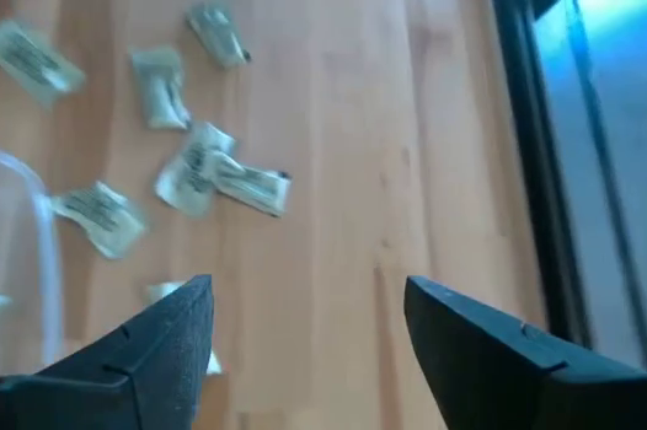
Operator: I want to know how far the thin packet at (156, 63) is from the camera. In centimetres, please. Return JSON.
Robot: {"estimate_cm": 27.1}
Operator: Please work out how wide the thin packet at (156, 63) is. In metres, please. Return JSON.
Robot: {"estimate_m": 0.028}
